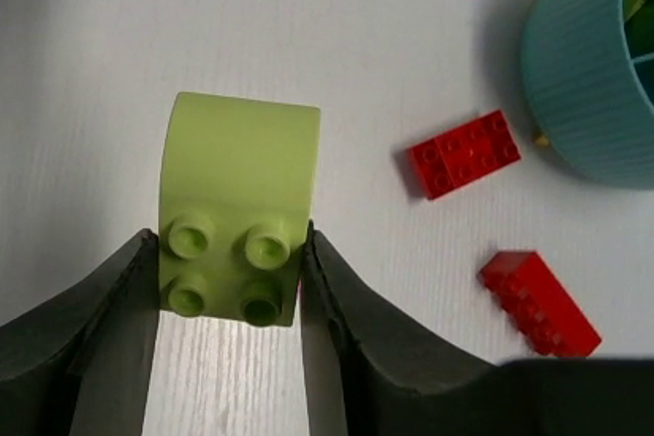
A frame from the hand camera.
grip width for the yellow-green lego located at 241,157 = 0.03 metres.
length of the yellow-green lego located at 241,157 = 0.05 metres.
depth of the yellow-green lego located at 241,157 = 0.13 metres.
